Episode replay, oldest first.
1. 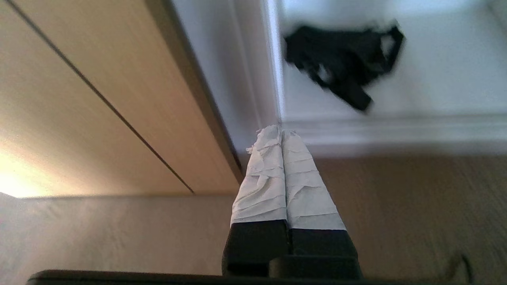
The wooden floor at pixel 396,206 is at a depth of 69.5 cm.
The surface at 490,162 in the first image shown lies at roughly 72.8 cm from the camera.
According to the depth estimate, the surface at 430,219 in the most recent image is 66.6 cm from the camera.
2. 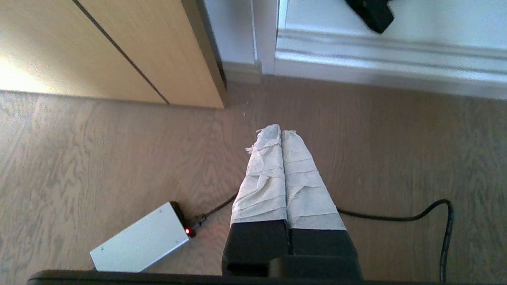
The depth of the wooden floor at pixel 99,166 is 64.8 cm.
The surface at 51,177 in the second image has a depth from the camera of 64.0 cm.
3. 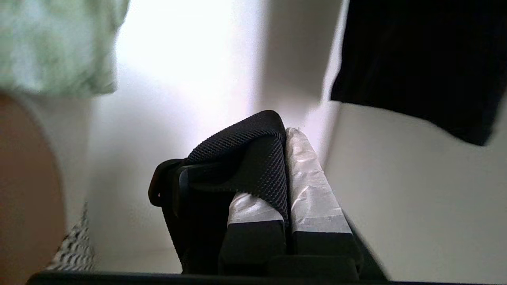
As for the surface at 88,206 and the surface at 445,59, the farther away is the surface at 88,206.
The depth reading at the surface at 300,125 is 63.2 cm.
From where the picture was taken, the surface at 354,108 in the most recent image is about 64.8 cm away.
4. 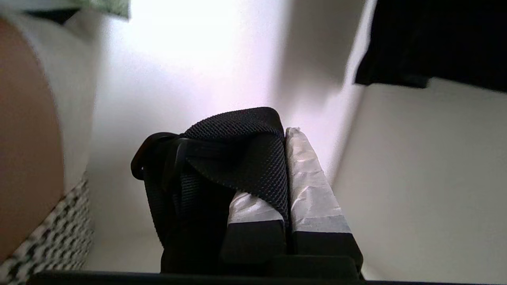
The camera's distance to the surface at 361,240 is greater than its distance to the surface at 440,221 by 18.0 cm.
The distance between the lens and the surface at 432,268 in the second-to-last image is 51.2 cm.
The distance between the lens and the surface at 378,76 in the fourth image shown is 48.3 cm.
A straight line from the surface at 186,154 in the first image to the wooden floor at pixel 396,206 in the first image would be 57.0 cm long.
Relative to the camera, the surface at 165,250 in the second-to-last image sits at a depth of 57.5 cm.
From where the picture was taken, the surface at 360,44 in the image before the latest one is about 42.6 cm away.
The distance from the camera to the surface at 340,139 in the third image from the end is 65.9 cm.
